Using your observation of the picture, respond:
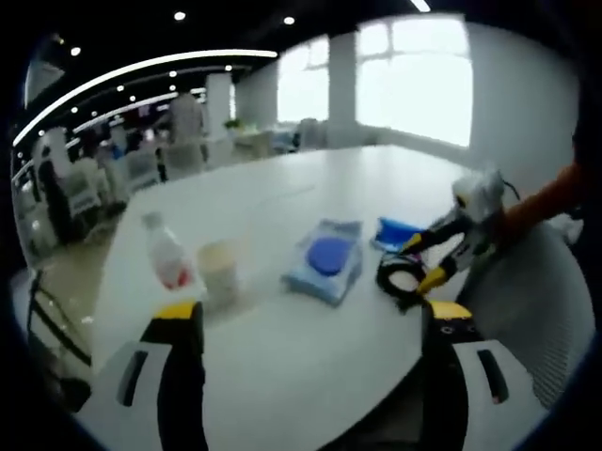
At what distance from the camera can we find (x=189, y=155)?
1763mm

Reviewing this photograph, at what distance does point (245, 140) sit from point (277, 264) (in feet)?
11.11

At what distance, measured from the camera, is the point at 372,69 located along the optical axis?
7.266 feet

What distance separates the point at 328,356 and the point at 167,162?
2.27 meters

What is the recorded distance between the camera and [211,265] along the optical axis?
255mm

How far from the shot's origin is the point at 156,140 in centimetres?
206.3

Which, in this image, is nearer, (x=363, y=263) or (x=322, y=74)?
(x=363, y=263)

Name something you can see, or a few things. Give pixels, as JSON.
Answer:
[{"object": "water bottle", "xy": [166, 250]}]

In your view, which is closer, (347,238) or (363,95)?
(347,238)

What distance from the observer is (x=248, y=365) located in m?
0.20

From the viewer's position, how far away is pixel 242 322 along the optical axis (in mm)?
257

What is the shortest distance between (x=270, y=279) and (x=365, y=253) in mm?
204

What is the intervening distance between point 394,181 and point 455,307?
847mm

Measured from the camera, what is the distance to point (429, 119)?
76.44 inches

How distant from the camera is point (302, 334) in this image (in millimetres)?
247

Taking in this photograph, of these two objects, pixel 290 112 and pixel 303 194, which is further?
pixel 290 112

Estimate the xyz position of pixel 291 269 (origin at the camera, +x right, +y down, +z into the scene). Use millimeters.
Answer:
(-32, 86, 347)

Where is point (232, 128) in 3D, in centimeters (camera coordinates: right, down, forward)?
(-139.6, -169.2, 318.2)
